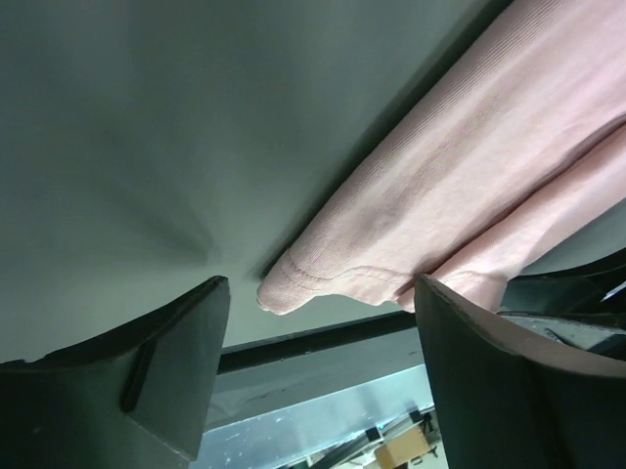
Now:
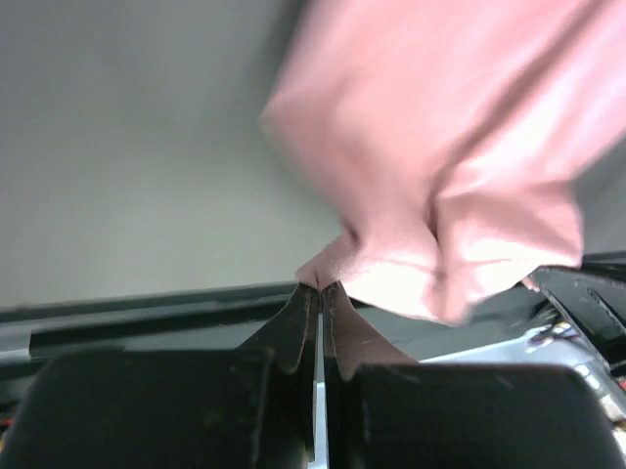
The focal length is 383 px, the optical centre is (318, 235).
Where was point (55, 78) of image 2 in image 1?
[252, 182]
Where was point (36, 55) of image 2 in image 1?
[246, 165]
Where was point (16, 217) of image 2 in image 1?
[160, 292]
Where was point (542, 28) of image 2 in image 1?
out of view
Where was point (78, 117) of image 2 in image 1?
[255, 210]
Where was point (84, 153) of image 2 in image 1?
[245, 237]
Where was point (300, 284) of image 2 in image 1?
on the gripper
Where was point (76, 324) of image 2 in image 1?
hidden
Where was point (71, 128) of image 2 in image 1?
[245, 219]
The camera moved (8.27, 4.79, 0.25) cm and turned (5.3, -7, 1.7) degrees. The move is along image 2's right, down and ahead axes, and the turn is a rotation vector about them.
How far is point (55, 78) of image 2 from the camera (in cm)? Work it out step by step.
Same point in image 1: (252, 182)
Lens distortion: small
Without the rotation = (252, 182) rotated by (-5.3, 7, -1.7) degrees = (299, 220)
Parallax in x = 299 - 55 = 244 px
Pixels from centre = 299 - 318 = -19 px
Depth = (focal length * move right - pixels from centre * move ahead) / parallax = (383 * 8.27 - (-19) * 0.25) / 244 = (3167.41 - (-4.75)) / 244 = 3172.16 / 244 = 13.0 cm
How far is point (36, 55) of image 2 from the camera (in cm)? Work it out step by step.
Same point in image 1: (246, 165)
Lens distortion: small
Without the rotation = (246, 165) rotated by (-5.3, 7, -1.7) degrees = (293, 203)
Parallax in x = 293 - 36 = 257 px
Pixels from centre = 293 - 318 = -25 px
Depth = (focal length * move right - pixels from centre * move ahead) / parallax = (383 * 8.27 - (-25) * 0.25) / 257 = (3167.41 - (-6.25)) / 257 = 3173.66 / 257 = 12.3 cm
